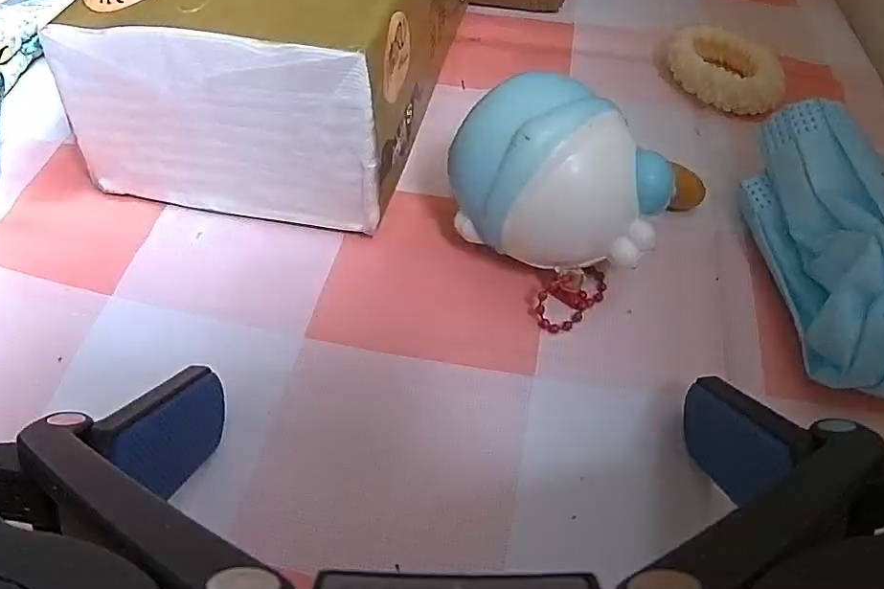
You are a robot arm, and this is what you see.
On a mirror-reversed display of this view, which side of the cream scrunchie at <733, 75> would the blue-and-white round toy at <553, 183> show up on, right or left? right
If the only one of the blue-and-white round toy at <553, 183> and the cream scrunchie at <733, 75> left unmoved is the one nearest the lens, is the blue-and-white round toy at <553, 183> left unmoved? yes
Hit the cream scrunchie at <733, 75> from its left side, as seen in the image: would it move toward the picture's middle? no
If the only one of the blue-and-white round toy at <553, 183> and the cream scrunchie at <733, 75> left unmoved is the one nearest the lens, is the cream scrunchie at <733, 75> left unmoved? no
